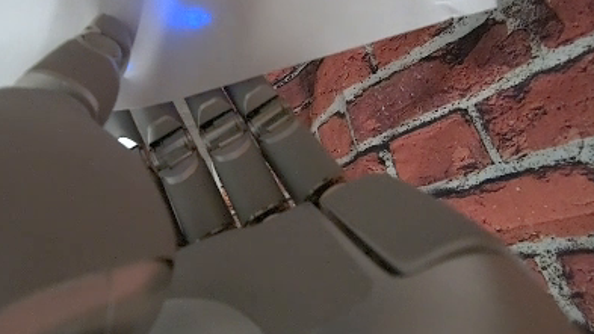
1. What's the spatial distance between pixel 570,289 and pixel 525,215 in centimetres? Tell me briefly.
Looks like 6.1 centimeters.
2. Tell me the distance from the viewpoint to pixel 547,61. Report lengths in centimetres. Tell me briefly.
34.7 centimeters.
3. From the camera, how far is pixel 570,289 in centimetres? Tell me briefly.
35.6 centimeters.
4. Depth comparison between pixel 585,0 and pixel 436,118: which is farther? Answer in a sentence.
Pixel 436,118 is the more distant one.
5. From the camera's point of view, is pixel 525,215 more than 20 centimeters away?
yep
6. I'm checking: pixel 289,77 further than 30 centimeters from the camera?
yep
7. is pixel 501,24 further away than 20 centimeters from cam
yep
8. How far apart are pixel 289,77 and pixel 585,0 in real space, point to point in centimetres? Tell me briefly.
roughly 40.5 centimeters
